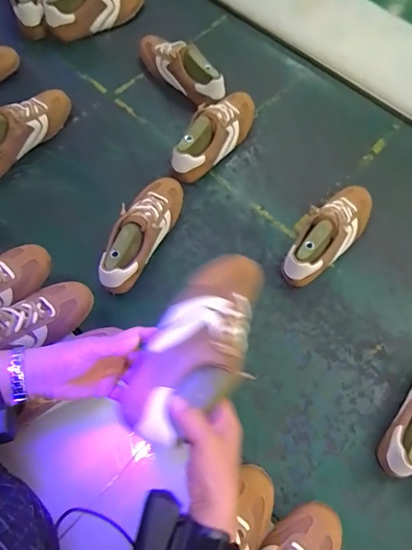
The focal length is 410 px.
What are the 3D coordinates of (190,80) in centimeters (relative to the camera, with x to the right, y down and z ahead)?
(-3.4, -43.8, 98.9)

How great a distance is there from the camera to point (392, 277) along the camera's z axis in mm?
792

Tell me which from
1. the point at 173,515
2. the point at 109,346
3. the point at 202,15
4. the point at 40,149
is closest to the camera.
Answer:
the point at 173,515

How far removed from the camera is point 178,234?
32.34 inches

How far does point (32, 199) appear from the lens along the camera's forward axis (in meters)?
0.856

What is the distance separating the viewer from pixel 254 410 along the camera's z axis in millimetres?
652

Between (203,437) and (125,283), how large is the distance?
0.394m

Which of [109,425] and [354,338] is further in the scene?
[354,338]

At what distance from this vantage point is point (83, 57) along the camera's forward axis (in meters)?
1.093

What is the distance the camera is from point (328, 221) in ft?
2.443

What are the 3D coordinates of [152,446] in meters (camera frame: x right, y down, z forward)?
(-0.078, 0.249, 0.568)

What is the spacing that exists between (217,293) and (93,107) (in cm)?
69.8

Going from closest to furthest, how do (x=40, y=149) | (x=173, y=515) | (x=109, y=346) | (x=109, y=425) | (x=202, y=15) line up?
(x=173, y=515)
(x=109, y=346)
(x=109, y=425)
(x=40, y=149)
(x=202, y=15)

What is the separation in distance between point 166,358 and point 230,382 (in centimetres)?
7.5

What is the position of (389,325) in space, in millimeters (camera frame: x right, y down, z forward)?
(343, 95, 743)

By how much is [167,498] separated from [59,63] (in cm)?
106.8

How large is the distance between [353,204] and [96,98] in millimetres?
635

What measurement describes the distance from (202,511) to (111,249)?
18.17 inches

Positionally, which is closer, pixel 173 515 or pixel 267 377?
pixel 173 515

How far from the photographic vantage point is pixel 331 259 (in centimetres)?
76.8

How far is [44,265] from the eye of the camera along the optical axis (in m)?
0.687

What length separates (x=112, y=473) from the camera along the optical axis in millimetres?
555

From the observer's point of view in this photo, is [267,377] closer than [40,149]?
Yes
